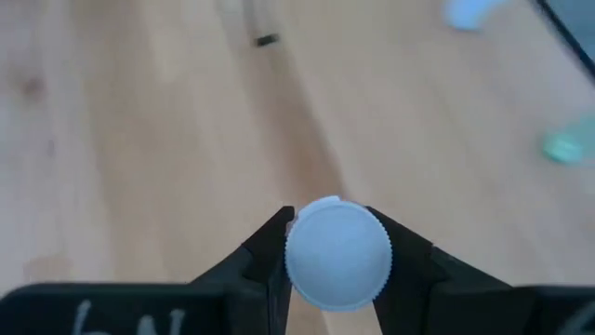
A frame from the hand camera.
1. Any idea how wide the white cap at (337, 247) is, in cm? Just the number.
2.7
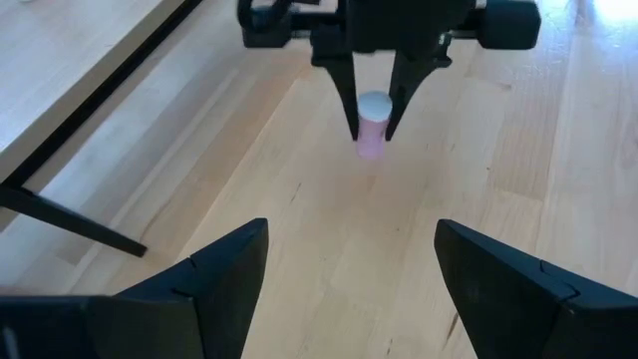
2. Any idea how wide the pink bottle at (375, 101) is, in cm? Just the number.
2.2
